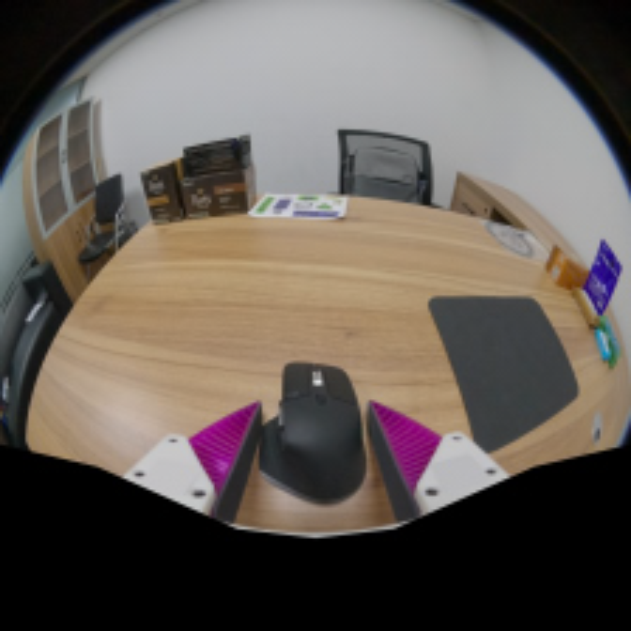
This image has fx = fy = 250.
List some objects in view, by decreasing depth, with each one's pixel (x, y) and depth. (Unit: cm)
- wooden cabinet: [471, 195]; 94.8 cm
- black mesh office chair: [373, 164]; 80.0 cm
- brown cardboard box: [223, 192]; 43.4 cm
- brown cardboard box: [161, 181]; 39.1 cm
- black computer mouse: [314, 449]; 13.9 cm

